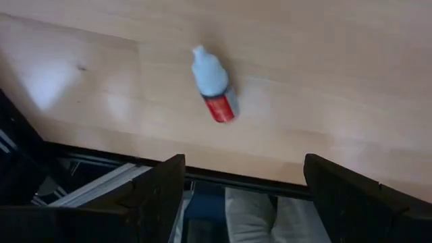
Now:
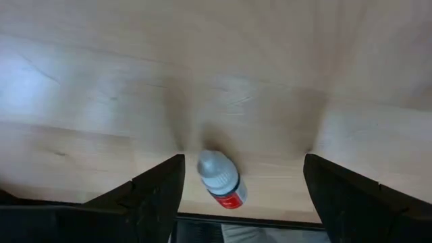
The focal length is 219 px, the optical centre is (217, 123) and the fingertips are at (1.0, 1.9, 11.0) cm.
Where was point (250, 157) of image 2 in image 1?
[244, 67]
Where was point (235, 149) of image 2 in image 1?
[230, 54]
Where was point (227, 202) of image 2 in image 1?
[218, 110]
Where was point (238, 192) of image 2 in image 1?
[229, 99]
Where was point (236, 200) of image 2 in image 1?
[227, 108]
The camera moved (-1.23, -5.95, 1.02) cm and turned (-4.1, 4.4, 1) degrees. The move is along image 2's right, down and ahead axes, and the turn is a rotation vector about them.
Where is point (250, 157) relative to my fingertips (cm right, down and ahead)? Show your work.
In image 1: (244, 67)
Lens distortion: small
With the camera's turn undone = (244, 67) rotated by (4.1, -4.4, -1) degrees = (226, 50)
Parallax in y = 50 - 157 = -107 px
Pixels from centre = 50 - 123 = -73 px
Depth = (focal length · move down - pixels from centre · move ahead) / parallax = (219 · (-5.95) - (-73) · 1.02) / (-107) = (-1303.05 - (-74.46)) / (-107) = -1228.59 / (-107) = 11.5 cm
Right of the camera = (x - centre x) · depth / focal length = (250 - 217) · 11.5 / 219 = 1.7 cm
Down from the camera = (y - centre y) · depth / focal length = (157 - 123) · 11.5 / 219 = 1.8 cm
Offset = (right, down, depth) - fingertips = (1.7, 1.8, 11.5) - (1.0, 1.9, 11.0) = (0.7, -0.1, 0.5) cm
Between the fingers? maybe
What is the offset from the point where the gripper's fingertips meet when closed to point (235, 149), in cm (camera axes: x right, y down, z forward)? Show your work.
In image 1: (230, 54)
Lens distortion: small
With the camera's turn undone = (230, 54) rotated by (4.1, -4.4, -1) degrees = (212, 36)
Parallax in y = 36 - 149 = -113 px
Pixels from centre = 36 - 123 = -87 px
Depth = (focal length · move down - pixels from centre · move ahead) / parallax = (219 · (-5.95) - (-87) · 1.02) / (-113) = (-1303.05 - (-88.74)) / (-113) = -1214.31 / (-113) = 10.7 cm
Right of the camera = (x - centre x) · depth / focal length = (235 - 217) · 10.7 / 219 = 0.9 cm
Down from the camera = (y - centre y) · depth / focal length = (149 - 123) · 10.7 / 219 = 1.3 cm
Offset = (right, down, depth) - fingertips = (0.9, 1.3, 10.7) - (1.0, 1.9, 11.0) = (-0.1, -0.6, -0.3) cm
Between the fingers? yes
